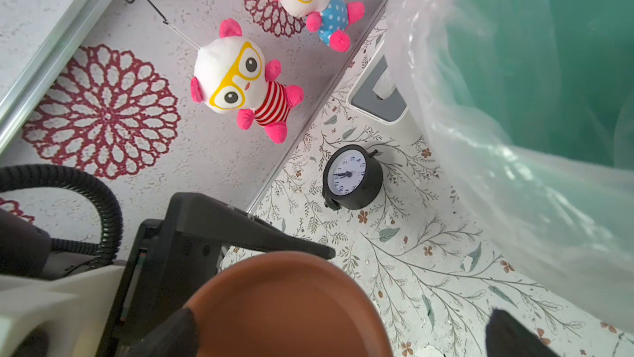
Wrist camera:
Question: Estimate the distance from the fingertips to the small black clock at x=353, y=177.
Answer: Close to 345 mm.

